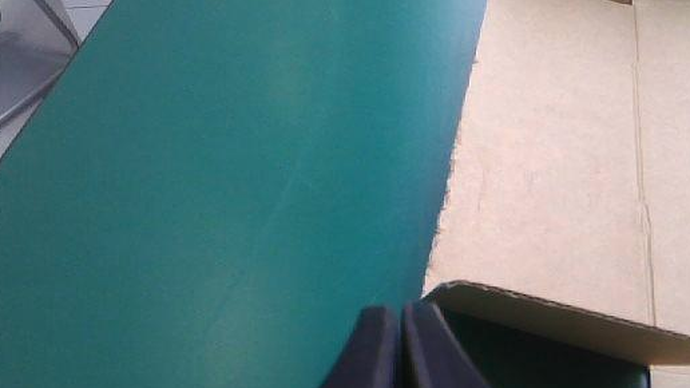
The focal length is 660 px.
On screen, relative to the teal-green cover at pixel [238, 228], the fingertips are lower.
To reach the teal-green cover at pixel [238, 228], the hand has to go left.
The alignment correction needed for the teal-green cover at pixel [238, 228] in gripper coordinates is 3 inches left and 3 inches down.
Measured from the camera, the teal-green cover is 14 inches away.
